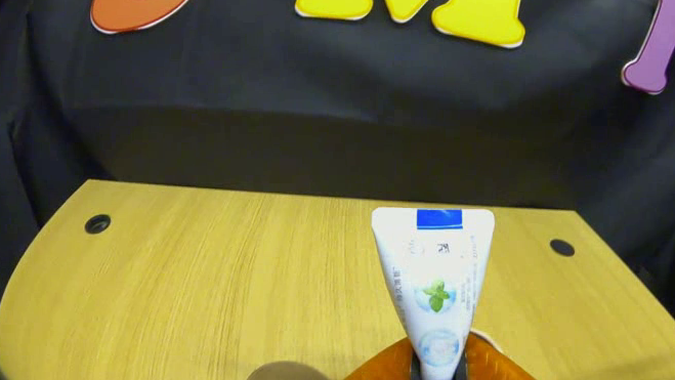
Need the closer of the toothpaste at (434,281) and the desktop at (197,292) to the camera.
The toothpaste.
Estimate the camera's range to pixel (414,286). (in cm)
10.4 centimetres.
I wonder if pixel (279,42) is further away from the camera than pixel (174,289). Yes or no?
Yes.
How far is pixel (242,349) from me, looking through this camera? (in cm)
31.4 centimetres.
